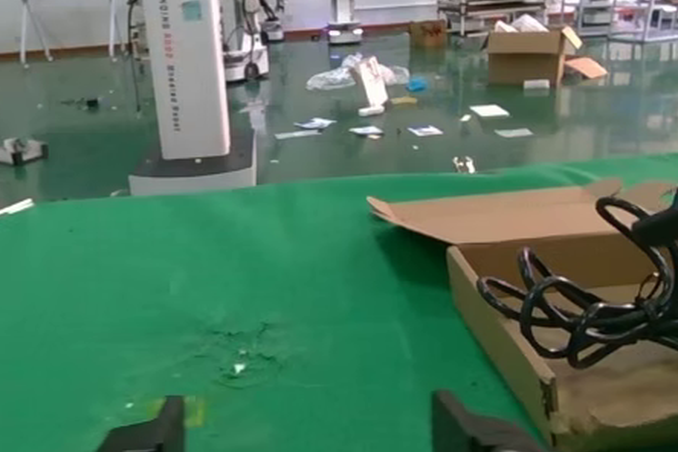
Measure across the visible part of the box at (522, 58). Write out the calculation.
True span ≈ 48.9 cm
Endpoints: (490, 60), (564, 56)
Span in pixels = √((564 - 490)² + (60 - 56)²) = 74 px
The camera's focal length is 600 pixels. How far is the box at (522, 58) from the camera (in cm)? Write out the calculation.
Distance from the camera = focal length · true span / span in pixels = 600 · 48.9 / 74 = 396.5 cm
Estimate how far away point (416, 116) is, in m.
3.712
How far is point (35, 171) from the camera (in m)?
3.383
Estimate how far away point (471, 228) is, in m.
0.567
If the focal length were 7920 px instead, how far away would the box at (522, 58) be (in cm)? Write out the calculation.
Distance from the camera = focal length · true span / span in pixels = 7920 · 48.9 / 74 = 5233.6 cm
